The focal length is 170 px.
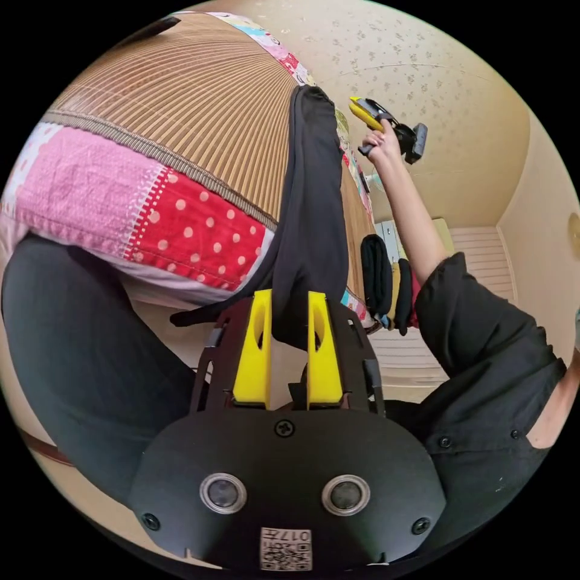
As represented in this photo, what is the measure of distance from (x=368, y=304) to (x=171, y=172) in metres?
0.868

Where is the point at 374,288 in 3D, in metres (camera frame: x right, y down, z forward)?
(0.412, -0.040, 0.800)

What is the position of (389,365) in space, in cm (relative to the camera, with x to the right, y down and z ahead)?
(151.3, 108.1, 228.5)

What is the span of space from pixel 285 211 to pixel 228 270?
121 mm

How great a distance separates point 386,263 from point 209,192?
2.788 ft

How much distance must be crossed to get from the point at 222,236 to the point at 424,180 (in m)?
2.396

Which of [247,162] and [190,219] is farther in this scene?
[247,162]

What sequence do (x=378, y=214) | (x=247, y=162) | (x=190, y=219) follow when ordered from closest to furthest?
(x=190, y=219)
(x=247, y=162)
(x=378, y=214)

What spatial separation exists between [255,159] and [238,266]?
0.161 meters

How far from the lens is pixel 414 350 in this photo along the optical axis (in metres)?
2.110

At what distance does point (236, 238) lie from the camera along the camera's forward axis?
0.580ft

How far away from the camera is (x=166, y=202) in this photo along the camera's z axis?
109 millimetres

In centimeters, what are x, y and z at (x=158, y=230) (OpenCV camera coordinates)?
(-11.6, -5.7, 11.3)

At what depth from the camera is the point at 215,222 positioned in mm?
153

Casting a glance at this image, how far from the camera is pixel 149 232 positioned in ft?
0.353

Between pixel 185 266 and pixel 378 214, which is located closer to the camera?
pixel 185 266

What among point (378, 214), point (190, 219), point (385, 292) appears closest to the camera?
point (190, 219)

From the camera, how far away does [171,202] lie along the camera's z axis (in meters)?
0.112

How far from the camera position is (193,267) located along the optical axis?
0.156 metres

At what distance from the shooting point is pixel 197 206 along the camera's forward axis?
5.27 inches

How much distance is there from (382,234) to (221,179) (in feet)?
8.384

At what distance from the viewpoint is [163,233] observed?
11.8 centimetres

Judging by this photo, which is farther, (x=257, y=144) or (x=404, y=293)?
(x=404, y=293)
